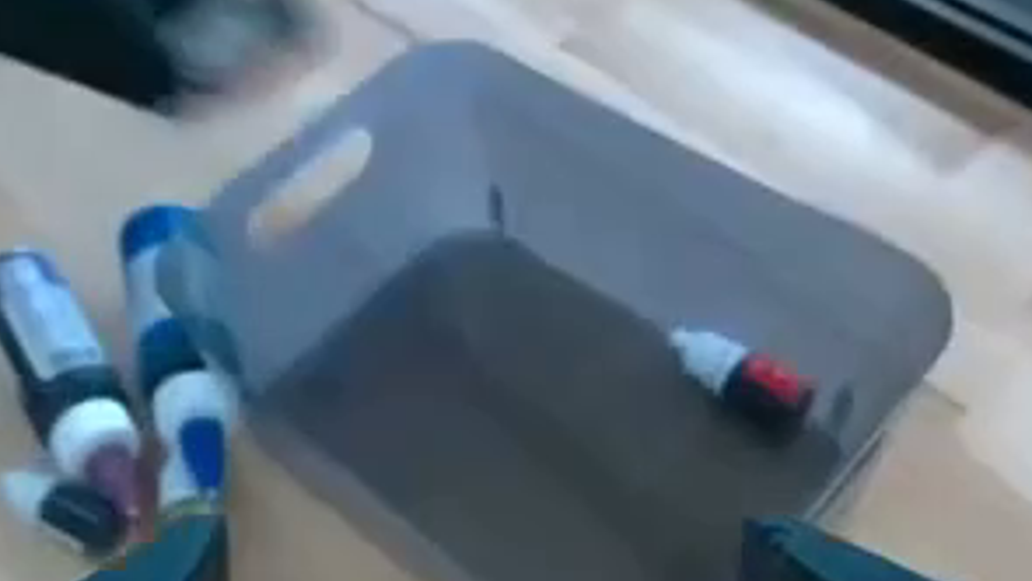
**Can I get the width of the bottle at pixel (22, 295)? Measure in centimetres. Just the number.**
3.1

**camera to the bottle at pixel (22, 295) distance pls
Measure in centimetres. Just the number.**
40.8

